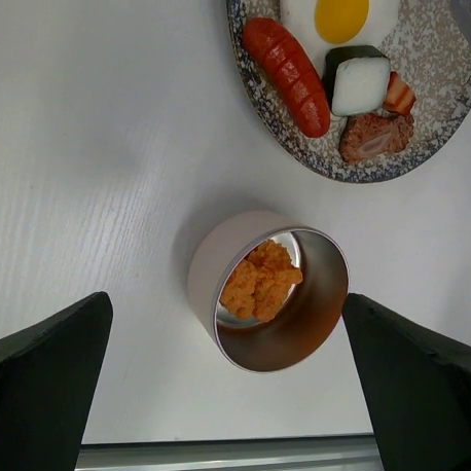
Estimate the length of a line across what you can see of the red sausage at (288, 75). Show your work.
Physical span ≈ 2.7 cm
Edge pixels: (275, 85), (310, 61)
Span in the image = √((310 − 275)² + (85 − 61)²) = 42 px
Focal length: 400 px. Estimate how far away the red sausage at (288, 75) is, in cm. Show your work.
Distance from the camera = focal length × physical span / span in the image = 400 × 2.7 / 42 = 25.7 cm
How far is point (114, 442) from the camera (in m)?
0.342
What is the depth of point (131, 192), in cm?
27.9
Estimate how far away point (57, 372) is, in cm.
10.2
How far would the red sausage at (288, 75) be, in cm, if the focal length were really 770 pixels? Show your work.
Distance from the camera = focal length × physical span / span in the image = 770 × 2.7 / 42 = 49.5 cm
